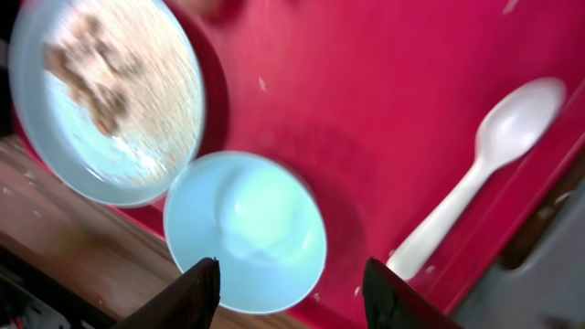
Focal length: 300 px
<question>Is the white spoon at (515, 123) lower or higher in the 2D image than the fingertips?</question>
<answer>higher</answer>
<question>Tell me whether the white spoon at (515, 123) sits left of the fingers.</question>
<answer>no</answer>
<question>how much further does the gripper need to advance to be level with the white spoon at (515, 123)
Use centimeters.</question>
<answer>around 10.1 cm</answer>
